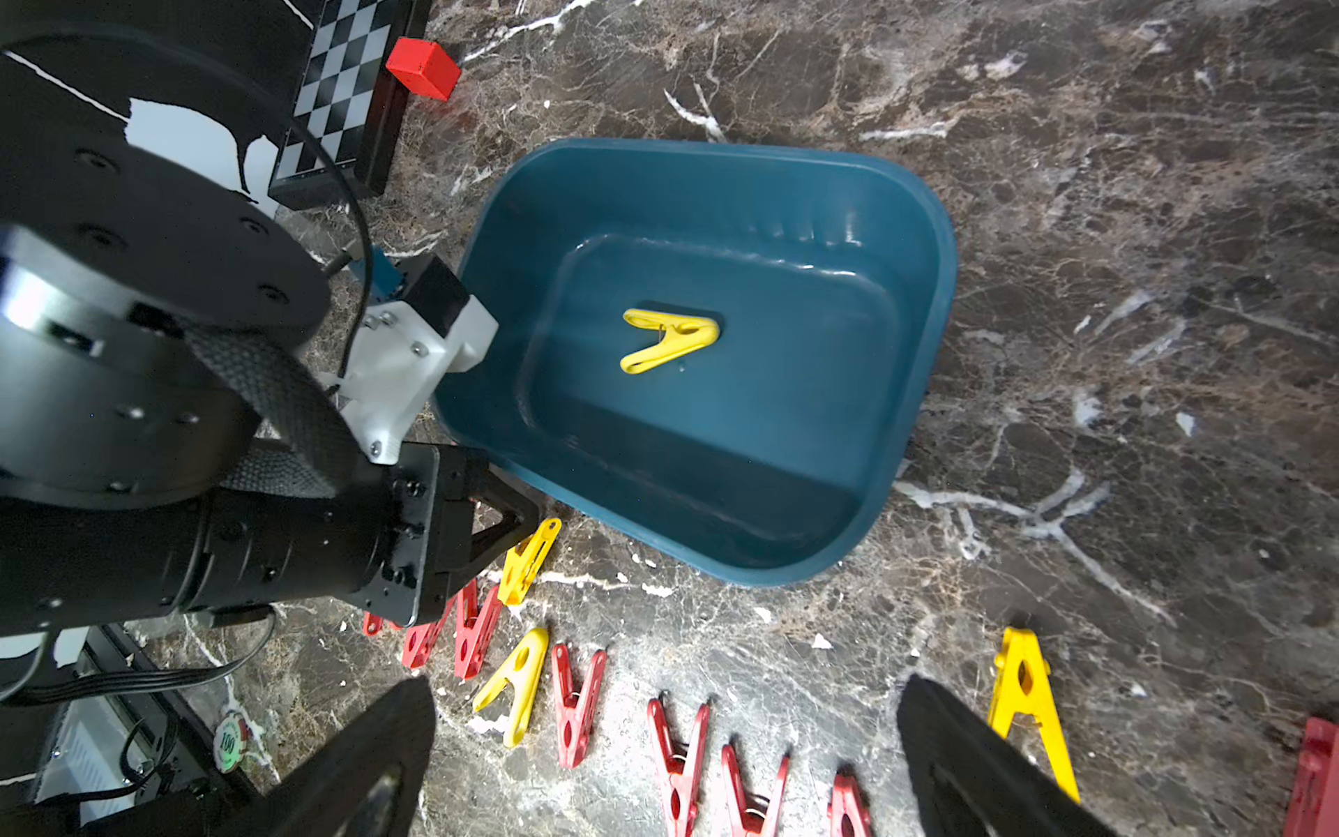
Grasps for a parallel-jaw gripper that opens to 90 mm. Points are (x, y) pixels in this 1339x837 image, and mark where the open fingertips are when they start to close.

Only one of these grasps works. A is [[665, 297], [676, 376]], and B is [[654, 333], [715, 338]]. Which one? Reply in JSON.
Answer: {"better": "A", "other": "too_narrow"}

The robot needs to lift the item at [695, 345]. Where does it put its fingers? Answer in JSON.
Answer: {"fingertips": [[662, 387], [669, 301]]}

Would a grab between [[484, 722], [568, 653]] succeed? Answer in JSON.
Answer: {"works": false, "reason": "blocked"}

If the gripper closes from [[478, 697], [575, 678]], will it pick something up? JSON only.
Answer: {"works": false, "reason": "blocked"}

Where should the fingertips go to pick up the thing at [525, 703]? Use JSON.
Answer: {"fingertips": [[501, 649], [553, 701]]}

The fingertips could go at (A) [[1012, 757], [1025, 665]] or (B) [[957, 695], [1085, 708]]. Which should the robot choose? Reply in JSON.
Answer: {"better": "B", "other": "finger_hits_object"}

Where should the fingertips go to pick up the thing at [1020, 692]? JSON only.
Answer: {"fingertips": [[954, 691], [1088, 701]]}

